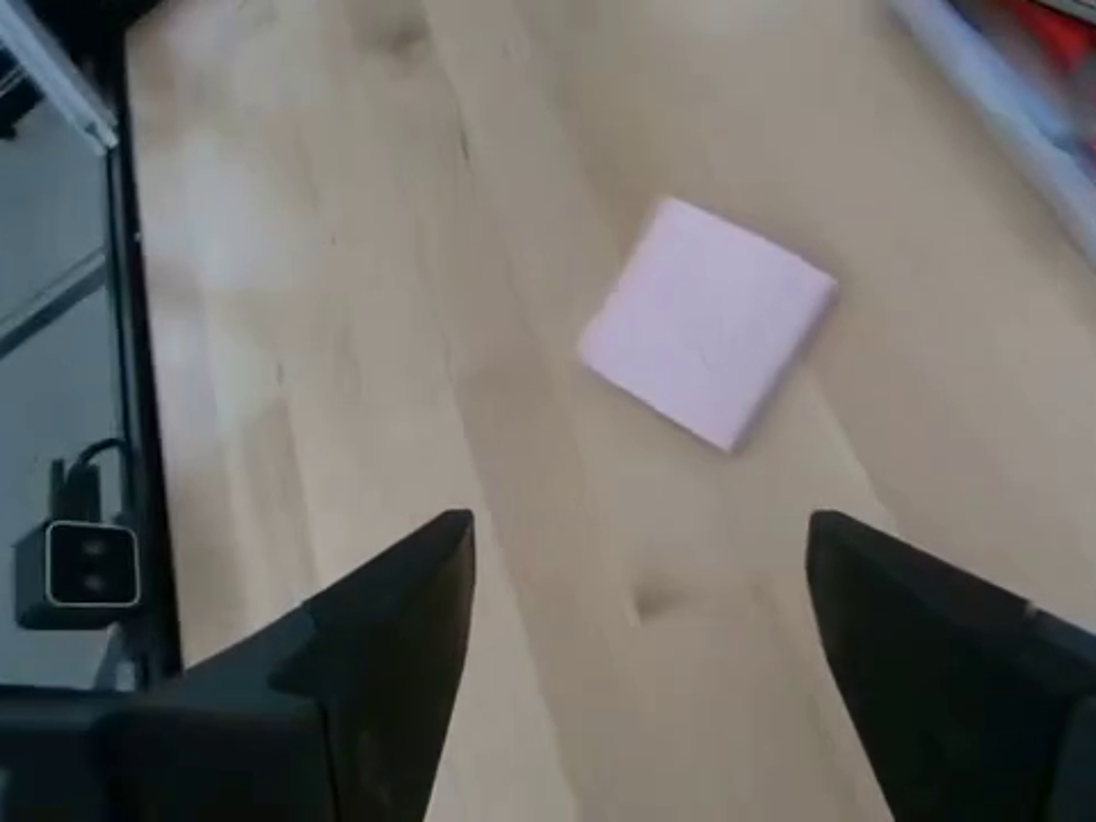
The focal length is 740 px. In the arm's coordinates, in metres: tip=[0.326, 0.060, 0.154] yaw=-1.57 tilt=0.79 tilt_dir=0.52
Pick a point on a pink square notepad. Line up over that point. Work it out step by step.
Pink square notepad: pixel (697, 332)
Spot straight below the gripper: (822, 593)
Gap right in the picture ≈ -0.035 m
Gap up in the picture ≈ 0.098 m
Picture right, in the arm's axes = (cos(yaw), sin(yaw)) = (cos(-1.57), sin(-1.57)) = (0.001, -1.000)
Picture up, in the arm's axes = (-sin(yaw), cos(yaw)) = (1.000, 0.001)
Move = gap right × picture right + gap up × picture up = -0.035 × (0.001, -1.000) + 0.098 × (1.000, 0.001) = (0.098, 0.035) m
New position = tip + move = (0.326, 0.060) + (0.098, 0.035) = (0.424, 0.095) m
Distance to move = √(0.098² + 0.035²) = 0.104 m
Lined up before the move (within 0.02 m)? 0.104 ≥ 0.02, so no
